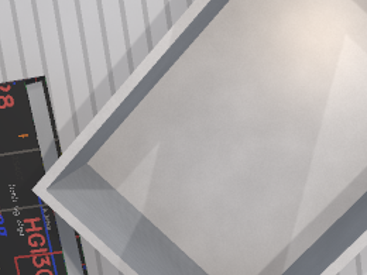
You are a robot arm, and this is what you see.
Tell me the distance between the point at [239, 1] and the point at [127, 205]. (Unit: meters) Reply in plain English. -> That's roughly 0.115 m.
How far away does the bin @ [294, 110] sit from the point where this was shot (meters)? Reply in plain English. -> It's roughly 0.320 m from the lens.
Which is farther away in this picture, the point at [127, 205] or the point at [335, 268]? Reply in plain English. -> I think the point at [127, 205].
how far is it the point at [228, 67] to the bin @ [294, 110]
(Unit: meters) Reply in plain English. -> I get 0.038 m.
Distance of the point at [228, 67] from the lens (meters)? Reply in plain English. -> 0.323 m.
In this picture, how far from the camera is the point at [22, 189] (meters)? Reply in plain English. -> 0.336 m, roughly.
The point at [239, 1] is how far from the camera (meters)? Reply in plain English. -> The depth is 0.315 m.
